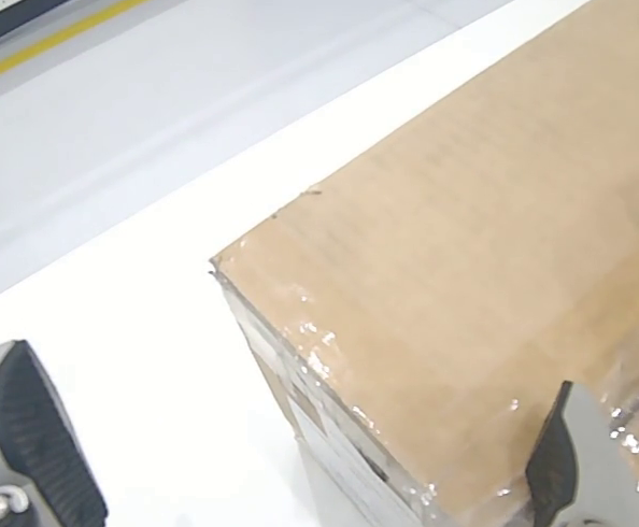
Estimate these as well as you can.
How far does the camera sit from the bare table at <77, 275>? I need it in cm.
40.2 cm.

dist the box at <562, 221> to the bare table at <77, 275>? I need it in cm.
35.7 cm.

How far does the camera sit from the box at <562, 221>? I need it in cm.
16.2 cm.

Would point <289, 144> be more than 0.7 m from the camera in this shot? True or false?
False.

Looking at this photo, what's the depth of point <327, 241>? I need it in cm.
16.8 cm.

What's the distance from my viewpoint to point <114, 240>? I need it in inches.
16.5 in.

